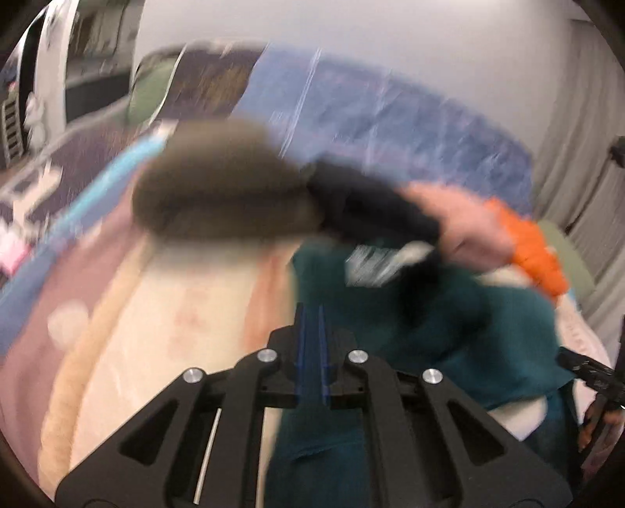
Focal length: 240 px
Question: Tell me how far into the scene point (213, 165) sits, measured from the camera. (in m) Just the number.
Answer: 0.252

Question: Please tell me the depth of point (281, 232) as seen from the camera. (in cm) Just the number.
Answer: 32.4

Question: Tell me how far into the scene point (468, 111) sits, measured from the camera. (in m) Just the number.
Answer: 0.849

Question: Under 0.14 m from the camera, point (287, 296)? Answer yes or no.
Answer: No.

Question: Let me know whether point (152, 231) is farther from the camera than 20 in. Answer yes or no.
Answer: No.

